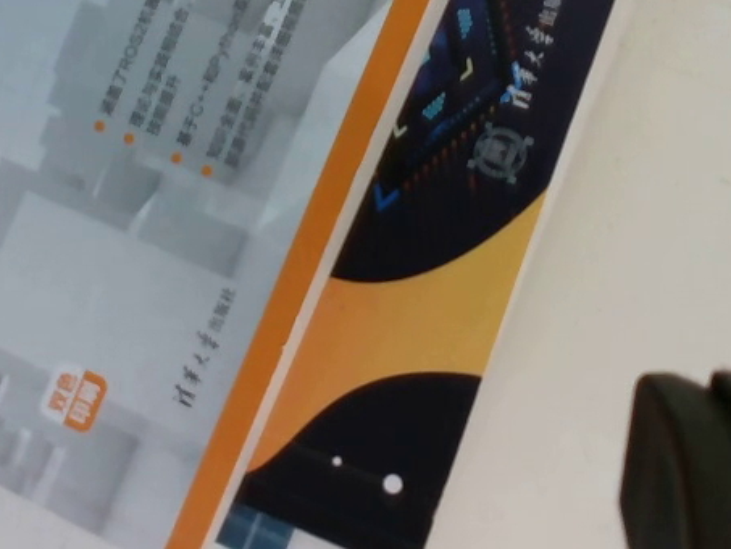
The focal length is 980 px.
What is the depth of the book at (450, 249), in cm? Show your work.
True size ~ 4.4 cm
Opposite edges: (358, 214), (518, 275)
Size in the image = sqrt((518 - 358)**2 + (275 - 214)**2) = 171 px
Distance from the camera = focal length * true size / size in the image = 980 * 4.4 / 171 = 25.2 cm
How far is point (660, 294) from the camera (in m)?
0.292
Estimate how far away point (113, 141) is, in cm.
24.5
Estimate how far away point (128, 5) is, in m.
0.249
